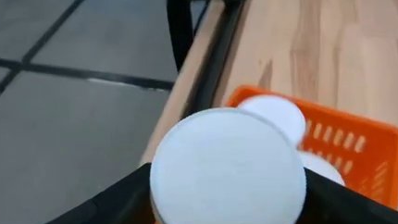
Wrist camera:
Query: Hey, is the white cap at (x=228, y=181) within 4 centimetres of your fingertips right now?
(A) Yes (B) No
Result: A
